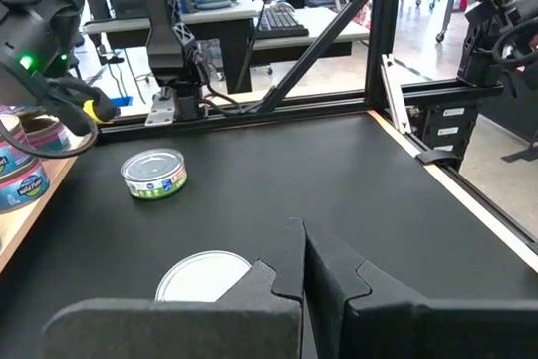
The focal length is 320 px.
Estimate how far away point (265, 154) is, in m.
0.520
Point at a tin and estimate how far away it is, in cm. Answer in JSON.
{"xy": [153, 170], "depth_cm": 43.6}
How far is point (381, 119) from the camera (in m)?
0.602
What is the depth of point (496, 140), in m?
2.112
